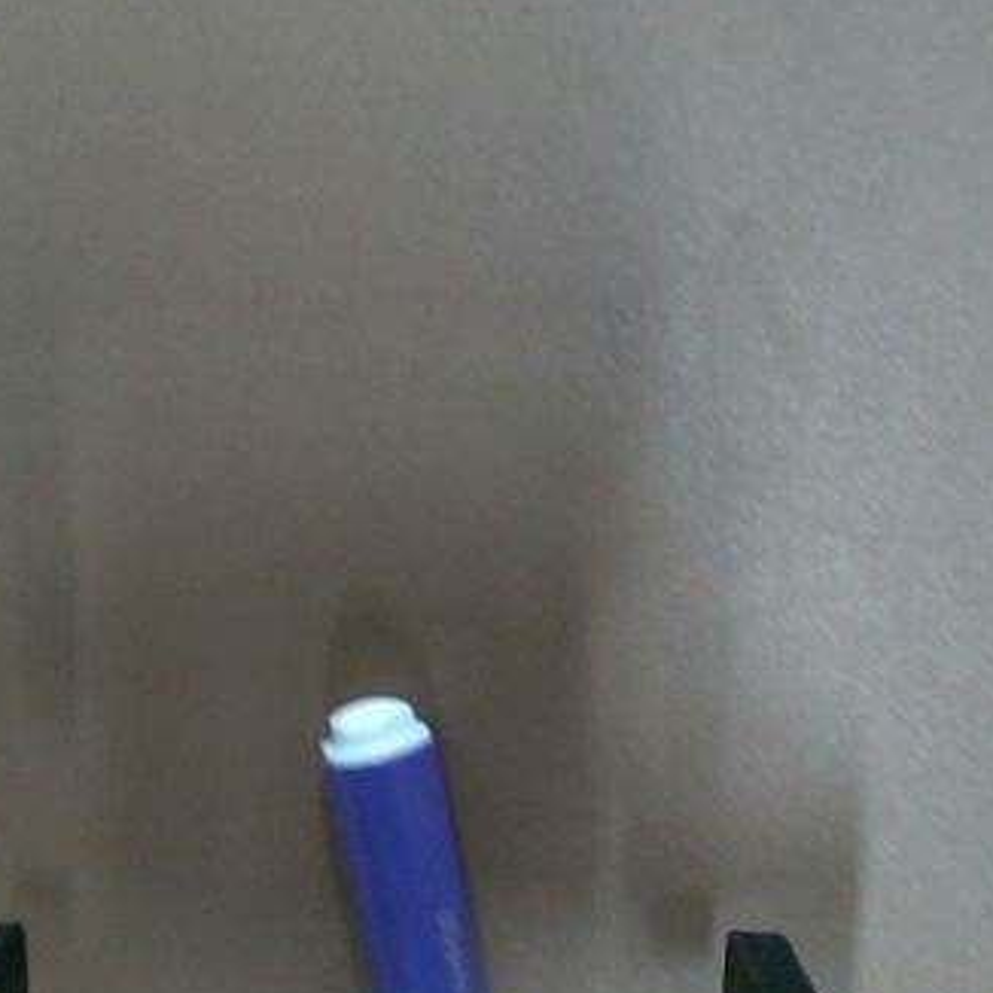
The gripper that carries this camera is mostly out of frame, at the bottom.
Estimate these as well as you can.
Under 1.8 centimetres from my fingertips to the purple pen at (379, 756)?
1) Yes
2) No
2
